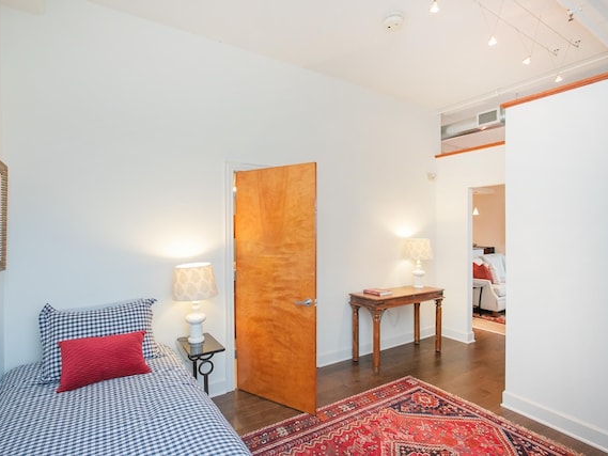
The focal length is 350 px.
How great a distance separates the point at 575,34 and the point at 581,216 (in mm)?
1822

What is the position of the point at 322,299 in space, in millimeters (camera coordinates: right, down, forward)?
(201, 788, 3875)

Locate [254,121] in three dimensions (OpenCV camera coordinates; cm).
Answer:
(-48, -104, 341)

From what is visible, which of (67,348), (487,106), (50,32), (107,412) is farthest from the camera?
(487,106)

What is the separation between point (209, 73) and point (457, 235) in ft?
12.0

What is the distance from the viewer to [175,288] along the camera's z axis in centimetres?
271

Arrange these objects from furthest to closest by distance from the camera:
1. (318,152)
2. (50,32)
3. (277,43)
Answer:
(318,152), (277,43), (50,32)

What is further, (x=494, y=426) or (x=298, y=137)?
(x=298, y=137)

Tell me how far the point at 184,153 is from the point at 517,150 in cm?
276

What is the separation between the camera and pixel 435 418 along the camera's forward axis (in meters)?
2.73

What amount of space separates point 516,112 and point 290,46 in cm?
206

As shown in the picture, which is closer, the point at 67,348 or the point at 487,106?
the point at 67,348

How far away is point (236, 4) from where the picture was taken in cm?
270

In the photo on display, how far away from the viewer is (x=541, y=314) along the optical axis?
2.69 meters

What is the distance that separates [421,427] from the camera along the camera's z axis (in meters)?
2.59

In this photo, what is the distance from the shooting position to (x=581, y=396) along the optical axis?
96.8 inches

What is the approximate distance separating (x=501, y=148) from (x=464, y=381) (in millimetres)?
2771

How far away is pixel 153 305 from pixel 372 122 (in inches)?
125

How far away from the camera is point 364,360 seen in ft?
13.1

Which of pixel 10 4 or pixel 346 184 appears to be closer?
pixel 10 4

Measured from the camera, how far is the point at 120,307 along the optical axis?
8.37ft

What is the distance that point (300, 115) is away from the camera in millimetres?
3735

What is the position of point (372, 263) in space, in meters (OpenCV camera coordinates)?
(0.84, 0.43, 4.31)
